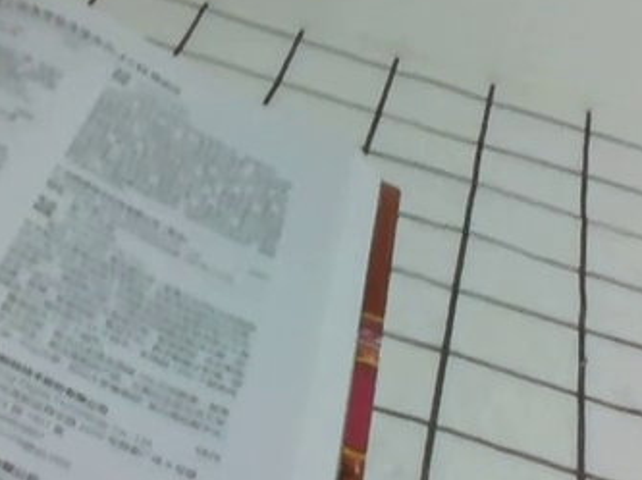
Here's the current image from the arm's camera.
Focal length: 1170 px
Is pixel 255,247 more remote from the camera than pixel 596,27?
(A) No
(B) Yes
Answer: A
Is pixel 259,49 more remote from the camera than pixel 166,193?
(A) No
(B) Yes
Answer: B
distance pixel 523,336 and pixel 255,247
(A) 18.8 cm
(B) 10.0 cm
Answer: B
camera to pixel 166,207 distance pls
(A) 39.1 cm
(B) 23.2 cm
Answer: A
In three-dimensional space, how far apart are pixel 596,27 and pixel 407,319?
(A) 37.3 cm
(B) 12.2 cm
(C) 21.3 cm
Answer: C
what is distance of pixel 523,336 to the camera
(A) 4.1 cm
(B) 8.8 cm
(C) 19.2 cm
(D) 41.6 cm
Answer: D
